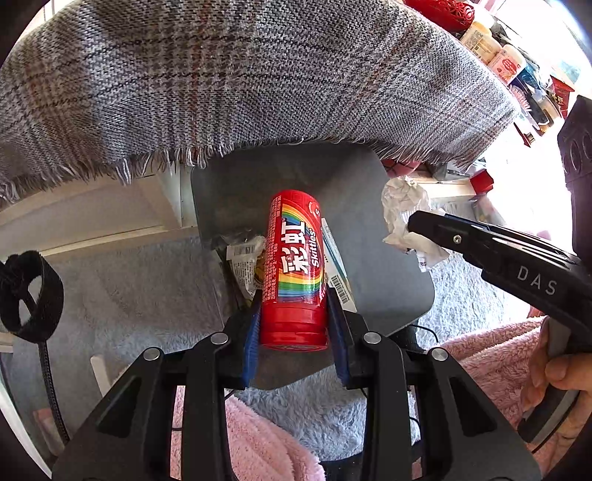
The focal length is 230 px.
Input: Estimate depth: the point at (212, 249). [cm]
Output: 16.3 cm.
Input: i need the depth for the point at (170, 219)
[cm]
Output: 30.9 cm.
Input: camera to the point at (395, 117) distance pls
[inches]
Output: 7.1 in.
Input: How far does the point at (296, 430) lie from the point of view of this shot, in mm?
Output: 305 mm.
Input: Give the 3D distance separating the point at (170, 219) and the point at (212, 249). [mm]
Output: 199 mm.
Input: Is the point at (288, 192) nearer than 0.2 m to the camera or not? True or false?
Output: True.
